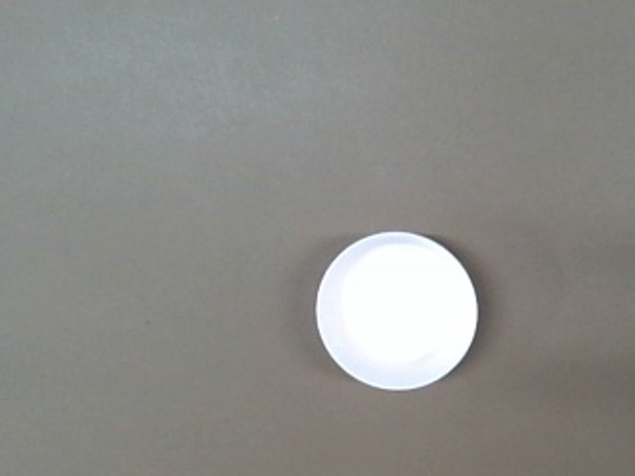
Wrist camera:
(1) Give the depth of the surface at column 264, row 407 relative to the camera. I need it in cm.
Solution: About 63.6 centimetres
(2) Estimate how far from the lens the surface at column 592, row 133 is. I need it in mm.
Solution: About 569 millimetres
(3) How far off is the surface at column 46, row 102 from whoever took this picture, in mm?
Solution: About 635 millimetres
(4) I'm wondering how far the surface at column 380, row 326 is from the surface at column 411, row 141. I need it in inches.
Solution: About 5.7 inches
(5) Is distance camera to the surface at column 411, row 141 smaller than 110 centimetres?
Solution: Yes
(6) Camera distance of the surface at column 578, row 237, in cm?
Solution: About 57.9 centimetres
